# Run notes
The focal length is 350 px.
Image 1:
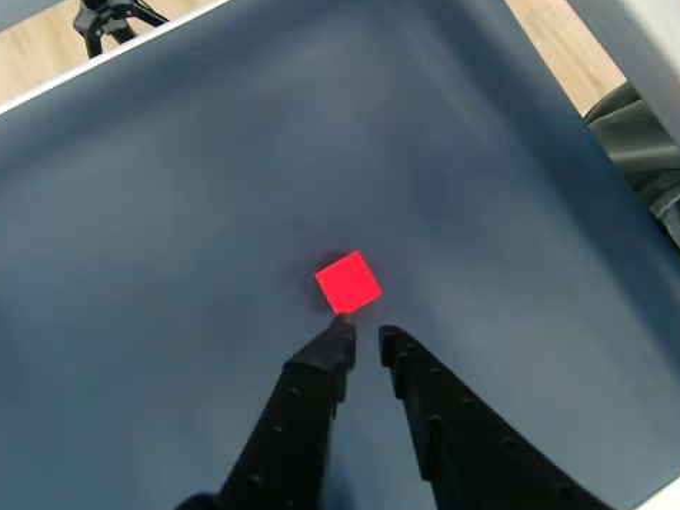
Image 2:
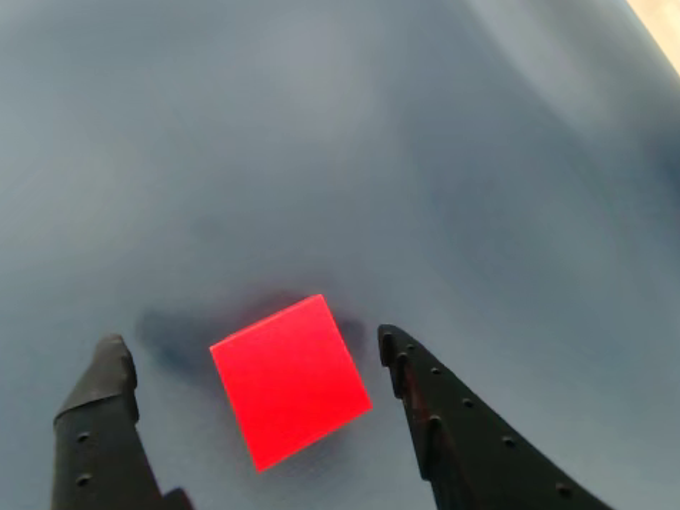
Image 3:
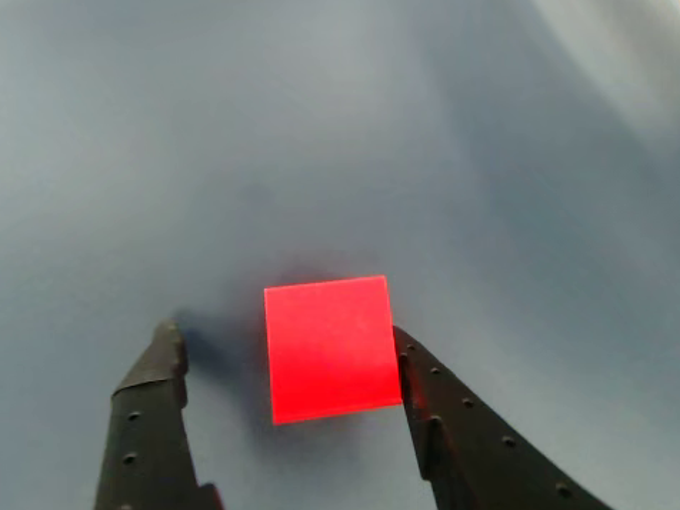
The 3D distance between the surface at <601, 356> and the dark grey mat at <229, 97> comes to 18.8 cm.
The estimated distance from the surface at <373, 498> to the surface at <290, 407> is 6.2 cm.
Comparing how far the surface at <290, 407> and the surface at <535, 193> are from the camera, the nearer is the surface at <290, 407>.
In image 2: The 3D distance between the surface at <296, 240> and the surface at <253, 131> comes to 5.1 cm.
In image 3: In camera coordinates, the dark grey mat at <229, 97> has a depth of 13.5 cm.
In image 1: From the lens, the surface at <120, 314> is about 16.5 cm away.
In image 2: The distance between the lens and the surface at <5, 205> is 12.8 cm.
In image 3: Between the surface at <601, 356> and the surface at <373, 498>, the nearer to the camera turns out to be the surface at <373, 498>.
